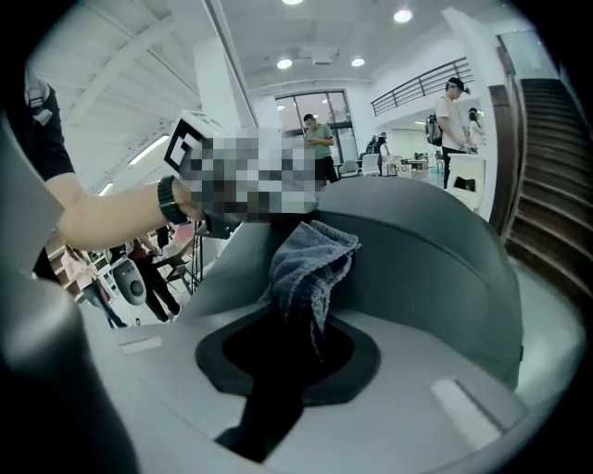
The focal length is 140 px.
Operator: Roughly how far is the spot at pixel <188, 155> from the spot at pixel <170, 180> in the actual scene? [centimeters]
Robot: It comes to 6.8cm.
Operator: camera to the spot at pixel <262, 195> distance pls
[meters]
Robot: 0.158m, roughly.
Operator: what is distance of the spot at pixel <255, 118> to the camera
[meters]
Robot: I'd estimate 3.267m.
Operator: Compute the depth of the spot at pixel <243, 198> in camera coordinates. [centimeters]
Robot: About 16.0cm.
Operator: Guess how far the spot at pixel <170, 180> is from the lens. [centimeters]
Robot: Roughly 14.7cm.
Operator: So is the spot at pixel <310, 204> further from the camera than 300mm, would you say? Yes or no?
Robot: no
